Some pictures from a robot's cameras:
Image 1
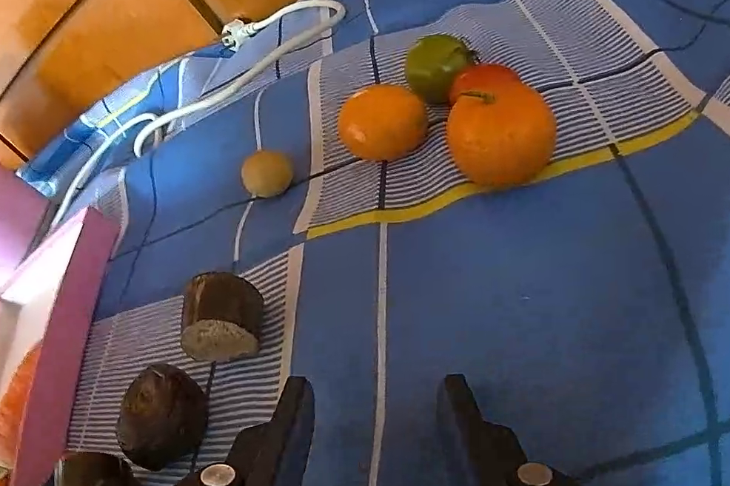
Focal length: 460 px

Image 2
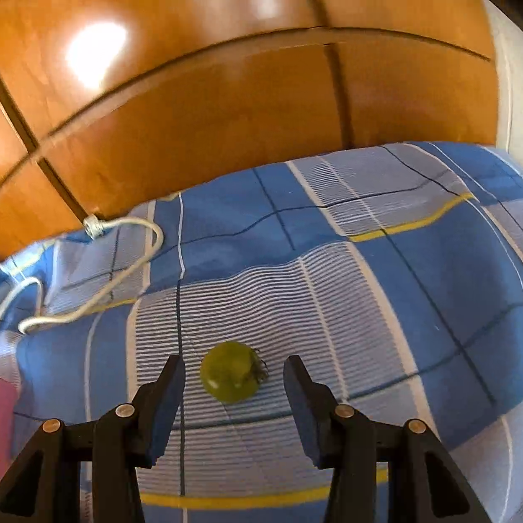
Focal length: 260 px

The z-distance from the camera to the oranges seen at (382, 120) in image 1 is one hundred eighty-four millimetres.
